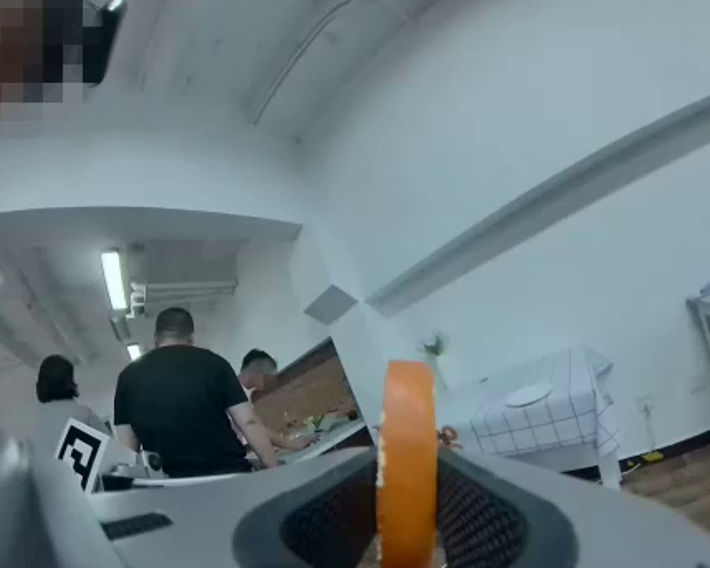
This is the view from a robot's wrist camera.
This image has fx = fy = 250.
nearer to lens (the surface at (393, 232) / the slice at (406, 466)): slice at (406, 466)
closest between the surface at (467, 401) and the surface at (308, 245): surface at (467, 401)
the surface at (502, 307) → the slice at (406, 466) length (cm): 123.3
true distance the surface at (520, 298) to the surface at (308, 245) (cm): 135.3
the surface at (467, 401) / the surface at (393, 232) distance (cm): 98.4
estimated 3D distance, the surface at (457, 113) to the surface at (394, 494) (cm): 152.2
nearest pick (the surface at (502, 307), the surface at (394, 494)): surface at (394, 494)
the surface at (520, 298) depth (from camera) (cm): 102.1
